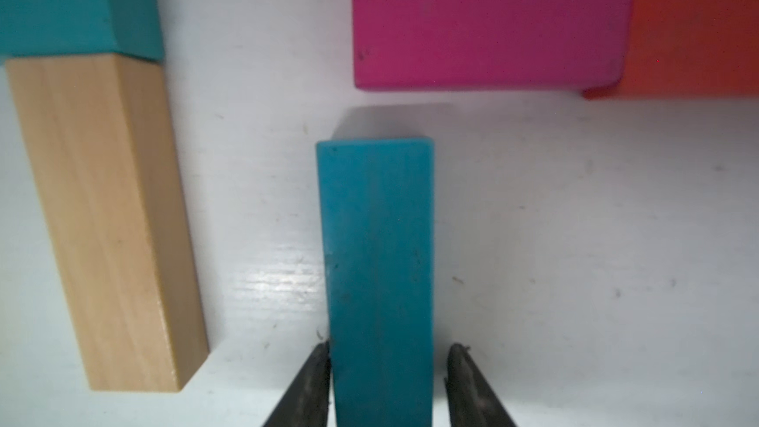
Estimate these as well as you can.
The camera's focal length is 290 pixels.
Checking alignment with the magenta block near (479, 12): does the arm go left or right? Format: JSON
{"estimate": "right"}
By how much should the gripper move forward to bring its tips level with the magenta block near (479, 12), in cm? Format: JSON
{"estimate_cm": 1.6}
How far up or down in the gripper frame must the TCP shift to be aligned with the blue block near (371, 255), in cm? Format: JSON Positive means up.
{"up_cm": 4.0}
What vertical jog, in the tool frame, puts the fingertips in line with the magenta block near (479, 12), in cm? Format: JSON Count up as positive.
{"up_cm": 9.2}
